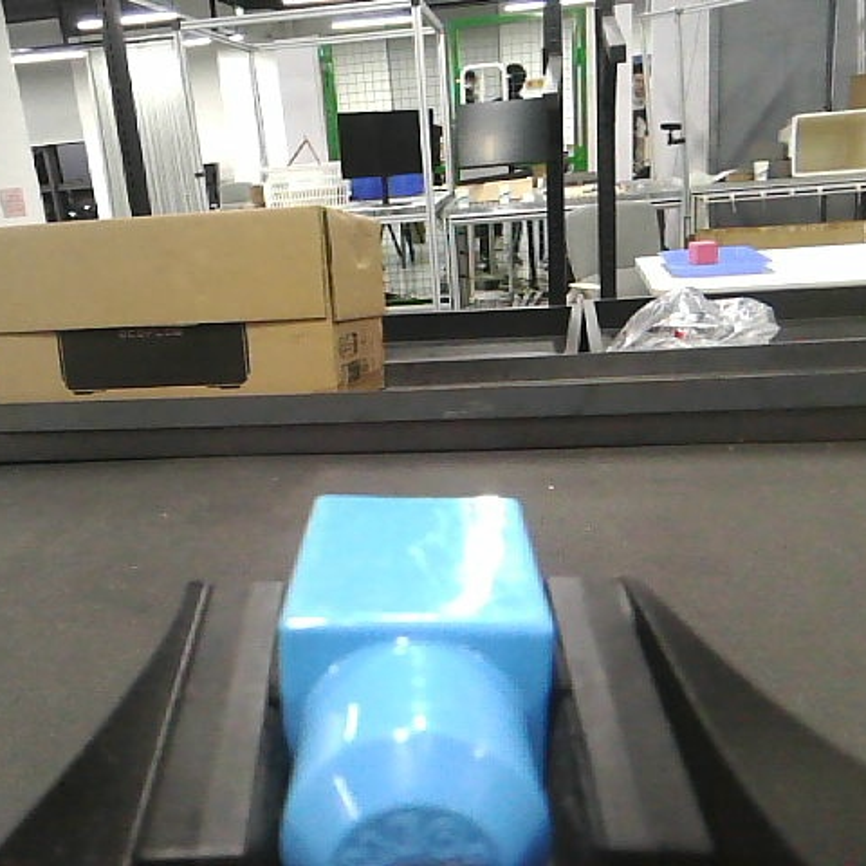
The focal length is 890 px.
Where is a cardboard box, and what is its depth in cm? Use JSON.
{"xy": [221, 302], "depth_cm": 103.4}
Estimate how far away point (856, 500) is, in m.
0.795
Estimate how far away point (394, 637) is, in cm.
9.3
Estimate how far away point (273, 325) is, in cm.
103.3
